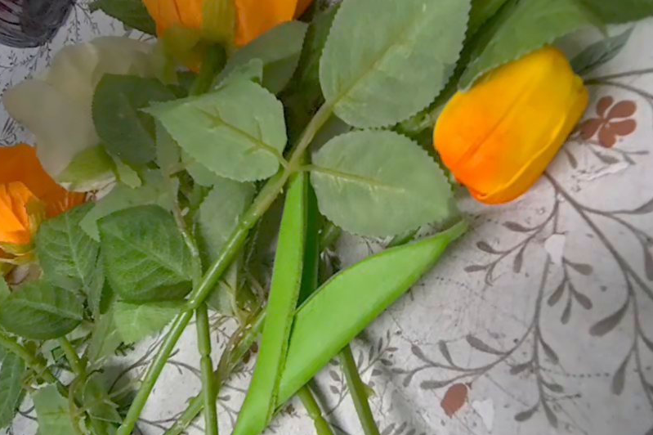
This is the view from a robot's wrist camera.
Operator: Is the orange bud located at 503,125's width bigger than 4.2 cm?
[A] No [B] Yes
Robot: A
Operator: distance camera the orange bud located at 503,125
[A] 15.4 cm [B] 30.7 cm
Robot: A
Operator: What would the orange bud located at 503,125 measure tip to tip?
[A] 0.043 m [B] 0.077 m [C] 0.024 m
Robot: A
